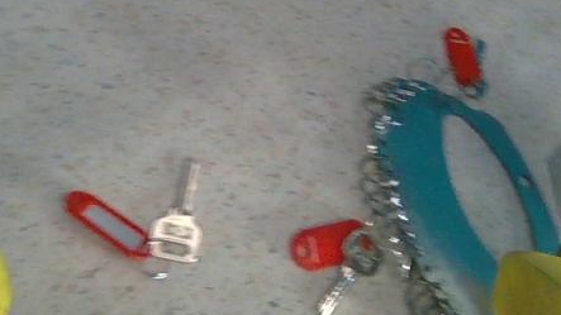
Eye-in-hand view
Between the red tag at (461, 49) and the small key at (174, 234), which object is the closer one to the gripper's fingertips?
A. the red tag
B. the small key
B. the small key
i'm wondering: would 8 centimetres forward leave the fingertips short of the red-headed key at (314, 246)?
A. Yes
B. No
A. Yes
Measured from the red-headed key at (314, 246), is the red tag up or down in the camera frame?
A. up
B. down
A. up
is the red-headed key at (314, 246) on the right or left of the robot hand in this shot?
A. left
B. right
B. right
